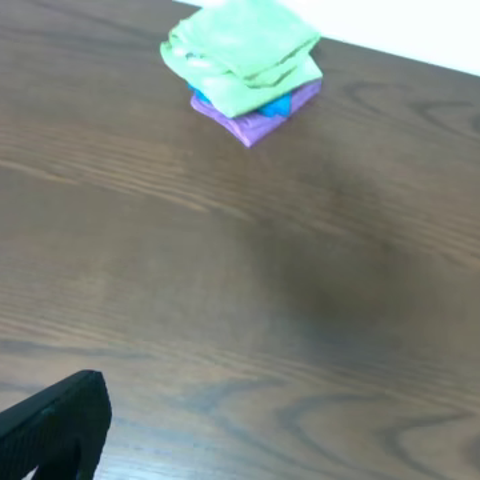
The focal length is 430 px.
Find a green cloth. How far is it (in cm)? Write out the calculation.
Position in the image: (236, 48)
Endpoints: (187, 79), (303, 22)
Apparent size = √((303 − 187)² + (79 − 22)²) = 129 px
Actual size ≈ 17.1 cm
Distance = focal length × actual size ÷ apparent size = 430 × 17.1 ÷ 129 = 57.0 cm
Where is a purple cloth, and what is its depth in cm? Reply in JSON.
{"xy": [251, 126], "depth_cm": 56.9}
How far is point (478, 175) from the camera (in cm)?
62.5
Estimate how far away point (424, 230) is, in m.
0.575
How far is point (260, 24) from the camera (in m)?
0.544
